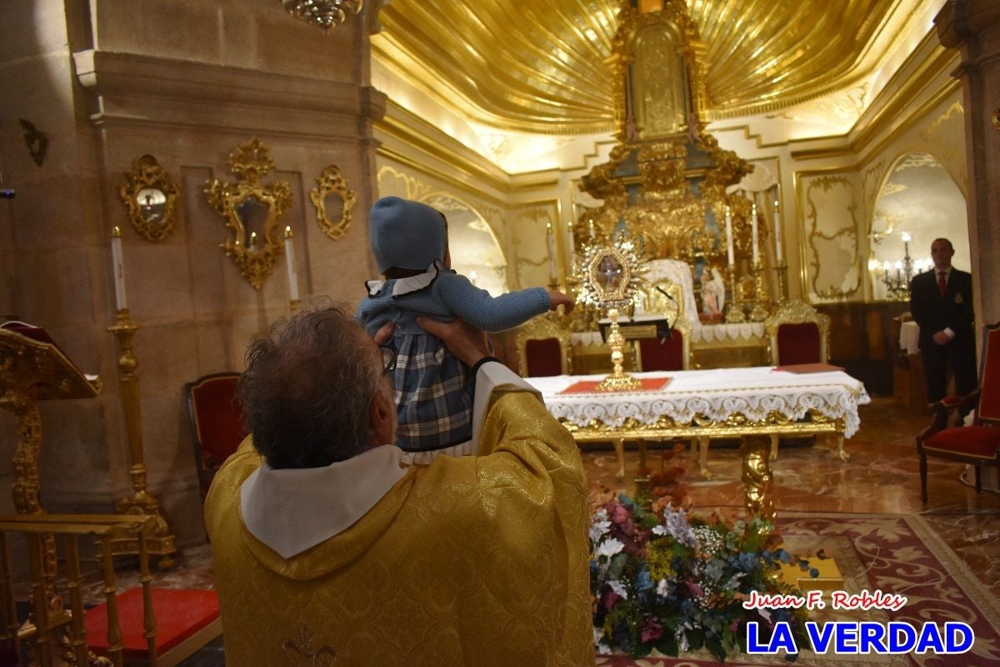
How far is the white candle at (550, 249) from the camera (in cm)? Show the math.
Opposite edges: (548, 221), (554, 282)
Real size ~ 40.7 cm
Apparent size = sqrt((554 - 548)**2 + (282 - 221)**2) = 61 px
Focal length ~ 730 px
Depth = focal length * real size / apparent size = 730 * 40.7 / 61 = 487.1 cm
